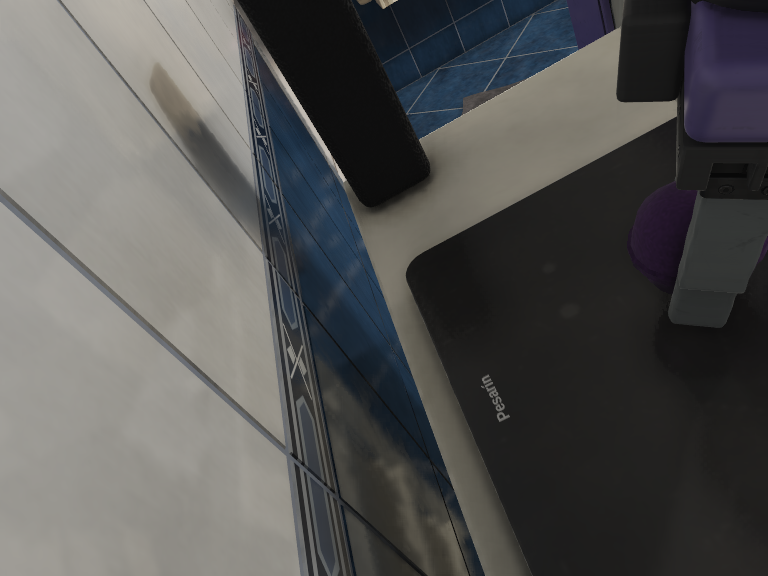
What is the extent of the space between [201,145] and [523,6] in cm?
223.2

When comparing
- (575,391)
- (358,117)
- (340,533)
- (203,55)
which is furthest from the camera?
(203,55)

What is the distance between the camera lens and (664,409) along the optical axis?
290 millimetres

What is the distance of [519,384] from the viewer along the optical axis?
1.101ft

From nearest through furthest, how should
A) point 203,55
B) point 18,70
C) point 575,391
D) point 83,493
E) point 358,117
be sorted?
1. point 83,493
2. point 18,70
3. point 575,391
4. point 358,117
5. point 203,55

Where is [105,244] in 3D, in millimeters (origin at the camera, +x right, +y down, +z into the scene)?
(-122, -19, 260)

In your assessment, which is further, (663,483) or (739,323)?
(739,323)

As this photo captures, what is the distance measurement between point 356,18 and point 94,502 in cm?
39.4

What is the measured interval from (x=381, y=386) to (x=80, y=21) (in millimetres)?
443

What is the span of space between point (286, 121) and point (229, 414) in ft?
2.689

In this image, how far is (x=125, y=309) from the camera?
251 mm

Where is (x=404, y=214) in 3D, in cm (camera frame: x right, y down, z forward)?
(1.9, -6.7, 53.7)

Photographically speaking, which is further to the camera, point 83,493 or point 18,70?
point 18,70

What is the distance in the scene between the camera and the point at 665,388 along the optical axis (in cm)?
29.7

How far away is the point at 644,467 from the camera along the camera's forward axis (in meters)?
0.276

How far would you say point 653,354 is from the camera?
1.023ft

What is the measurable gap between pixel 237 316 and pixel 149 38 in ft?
0.900

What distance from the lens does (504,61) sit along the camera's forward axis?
2.213m

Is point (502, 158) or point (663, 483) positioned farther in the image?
point (502, 158)

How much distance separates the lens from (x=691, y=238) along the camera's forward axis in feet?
0.772

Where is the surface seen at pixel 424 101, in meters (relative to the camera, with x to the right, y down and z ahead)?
(0.156, -0.716, 2.278)

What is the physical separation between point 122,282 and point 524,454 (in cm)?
21.1

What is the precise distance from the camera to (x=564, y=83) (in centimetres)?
56.6
